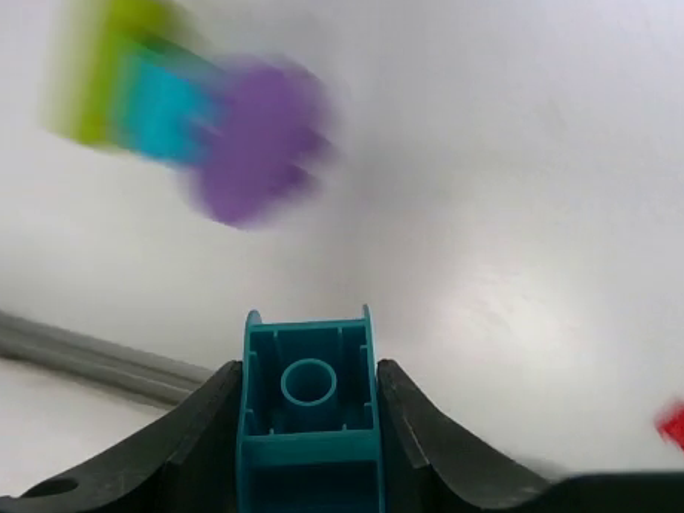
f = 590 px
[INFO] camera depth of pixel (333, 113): 25.2 cm
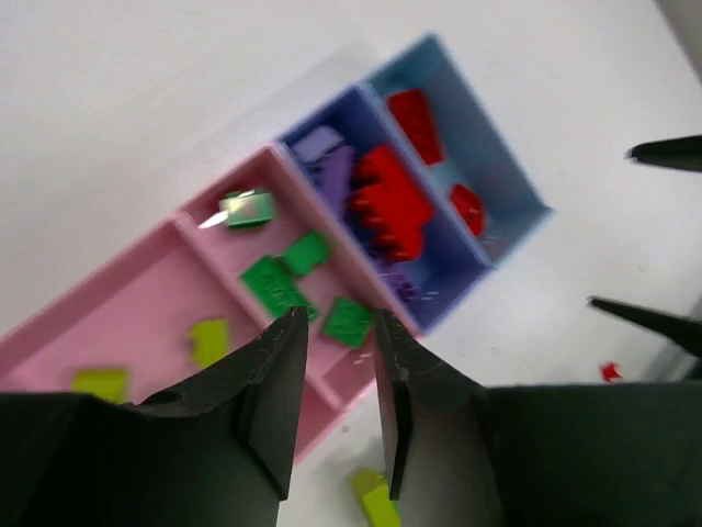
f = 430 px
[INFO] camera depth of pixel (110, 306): 30.1 cm
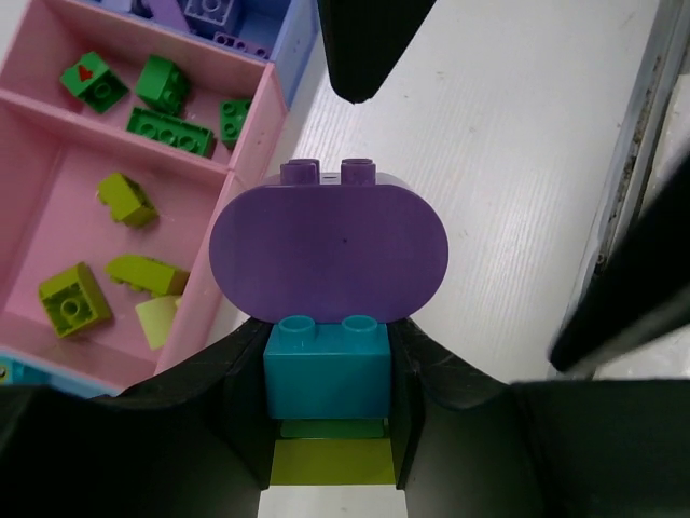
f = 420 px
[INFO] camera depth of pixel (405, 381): 8.1 cm
